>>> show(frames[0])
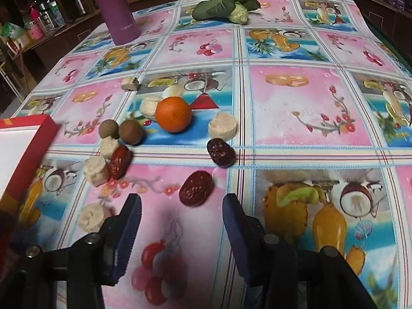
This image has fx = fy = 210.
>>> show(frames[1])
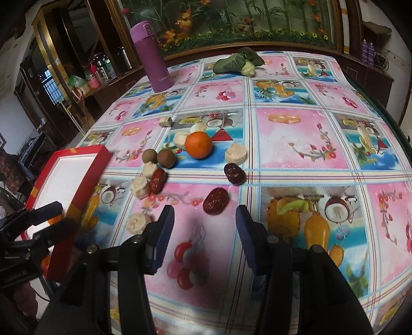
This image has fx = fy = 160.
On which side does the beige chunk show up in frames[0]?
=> left
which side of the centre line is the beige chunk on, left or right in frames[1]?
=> left
